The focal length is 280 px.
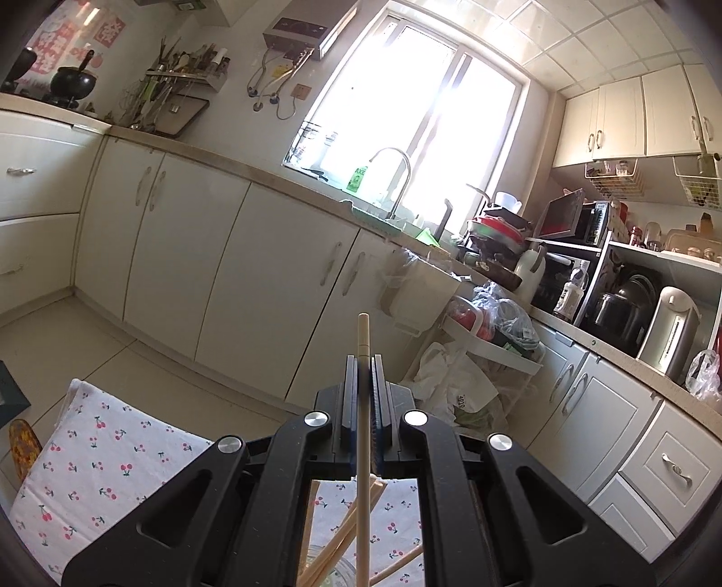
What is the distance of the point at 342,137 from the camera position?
1329 millimetres

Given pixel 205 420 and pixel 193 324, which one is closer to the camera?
pixel 205 420

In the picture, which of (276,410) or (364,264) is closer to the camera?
(364,264)

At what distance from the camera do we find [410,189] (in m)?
1.436

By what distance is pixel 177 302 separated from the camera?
0.830m

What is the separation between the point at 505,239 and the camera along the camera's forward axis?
1.115 meters

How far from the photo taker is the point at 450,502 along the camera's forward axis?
0.045 m

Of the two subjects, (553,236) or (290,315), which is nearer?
(290,315)

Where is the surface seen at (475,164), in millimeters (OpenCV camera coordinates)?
(699, -778, 1446)

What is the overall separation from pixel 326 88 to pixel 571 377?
1.695 m

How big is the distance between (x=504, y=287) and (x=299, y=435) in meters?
1.066

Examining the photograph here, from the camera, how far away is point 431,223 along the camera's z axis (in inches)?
54.04

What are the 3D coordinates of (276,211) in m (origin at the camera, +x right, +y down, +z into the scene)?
(-0.252, -0.252, 0.797)

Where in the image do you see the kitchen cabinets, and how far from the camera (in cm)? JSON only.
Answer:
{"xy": [253, 280], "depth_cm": 84.1}

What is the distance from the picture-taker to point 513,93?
133.3 centimetres

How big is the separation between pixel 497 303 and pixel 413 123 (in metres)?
1.162

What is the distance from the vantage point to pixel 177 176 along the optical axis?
0.722m

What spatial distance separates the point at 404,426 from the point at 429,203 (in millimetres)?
1542
